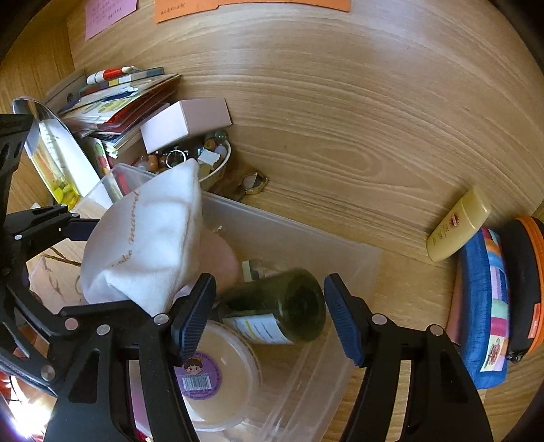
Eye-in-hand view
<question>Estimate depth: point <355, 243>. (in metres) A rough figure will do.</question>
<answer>0.12 metres</answer>
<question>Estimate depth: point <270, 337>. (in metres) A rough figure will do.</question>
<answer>0.09 metres</answer>
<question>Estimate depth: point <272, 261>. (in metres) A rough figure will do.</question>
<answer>0.18 metres</answer>
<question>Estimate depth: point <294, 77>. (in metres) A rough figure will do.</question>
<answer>0.16 metres</answer>
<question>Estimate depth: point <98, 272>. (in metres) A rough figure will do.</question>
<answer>0.09 metres</answer>
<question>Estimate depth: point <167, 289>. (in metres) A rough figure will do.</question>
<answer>0.08 metres</answer>
